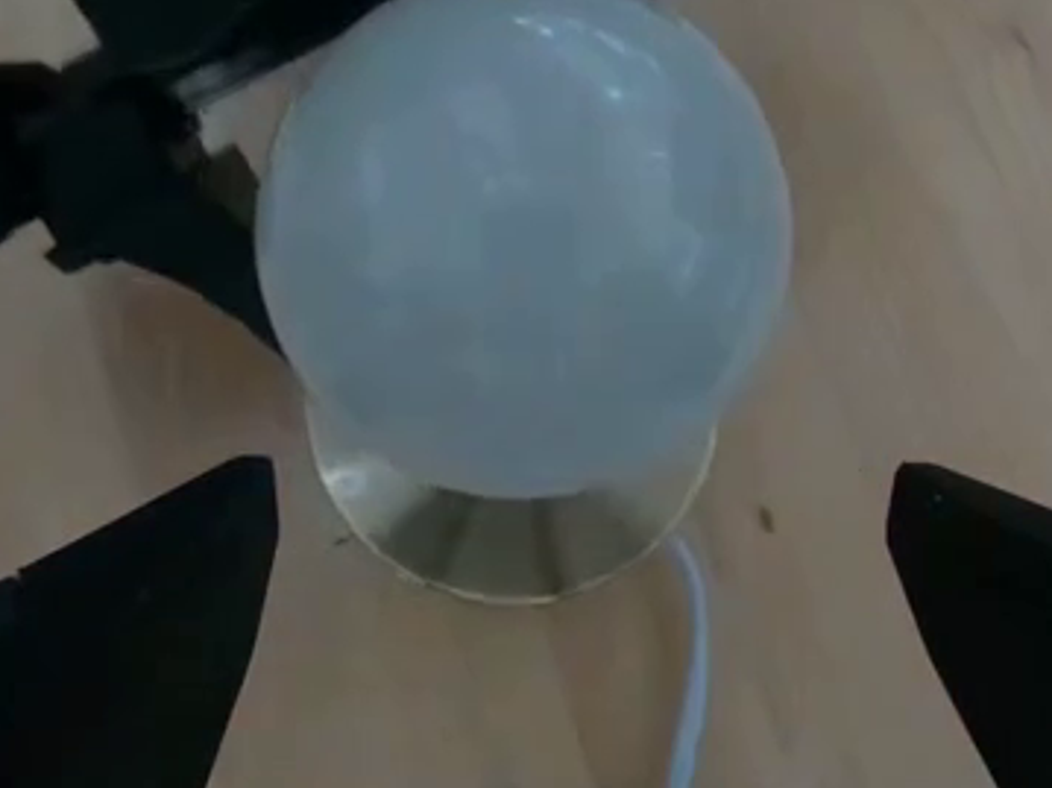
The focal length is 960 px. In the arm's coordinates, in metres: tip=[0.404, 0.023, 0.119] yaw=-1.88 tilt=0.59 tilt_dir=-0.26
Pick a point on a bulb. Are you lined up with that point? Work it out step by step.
Bulb: at (526, 215)
Going straight down, the gripper lands at: (585, 487)
Error right in the picture ≈ -0.006 m
Error up in the picture ≈ 0.026 m
Picture right, in the arm's axes = (cos(yaw), sin(yaw)) = (cos(-1.88), sin(-1.88)) = (-0.304, -0.953)
Picture up, in the arm's axes = (-sin(yaw), cos(yaw)) = (0.953, -0.304)
Move = error right × picture right + error up × picture up = -0.006 × (-0.304, -0.953) + 0.026 × (0.953, -0.304) = (0.027, -0.002) m
Goal = tip + move = (0.404, 0.023) + (0.027, -0.002) = (0.431, 0.021) m
Distance to move = √(0.027² + (-0.002)²) = 0.027 m
Lined up (within 0.02 m)? 0.027 ≥ 0.02, so no
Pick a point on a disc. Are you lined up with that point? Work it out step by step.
Disc: at (505, 552)
Going straight down, the gripper lands at: (585, 487)
Error right in the picture ≈ -0.011 m
Error up in the picture ≈ -0.008 m
Picture right, in the arm's axes = (cos(yaw), sin(yaw)) = (cos(-1.88), sin(-1.88)) = (-0.304, -0.953)
Picture up, in the arm's axes = (-sin(yaw), cos(yaw)) = (0.953, -0.304)
Move = error right × picture right + error up × picture up = -0.011 × (-0.304, -0.953) + (-0.008) × (0.953, -0.304) = (-0.004, 0.013) m
Goal = tip + move = (0.404, 0.023) + (-0.004, 0.013) = (0.400, 0.036) m
Distance to move = √((-0.004)² + 0.013²) = 0.014 m
Lined up (within 0.02 m)? 0.014 < 0.02, so yes
